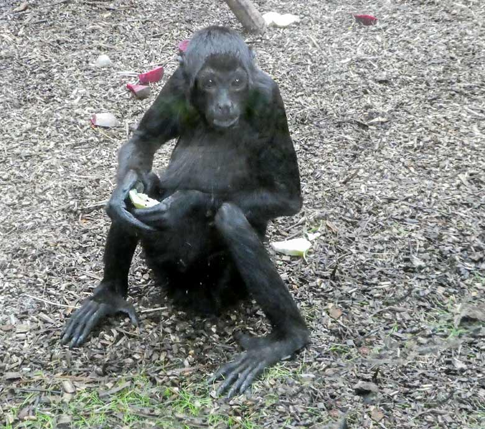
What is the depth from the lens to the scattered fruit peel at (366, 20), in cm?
922.7
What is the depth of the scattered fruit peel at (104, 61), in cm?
821.9
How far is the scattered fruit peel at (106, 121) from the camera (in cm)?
724.6
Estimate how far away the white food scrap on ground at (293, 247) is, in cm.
573.8
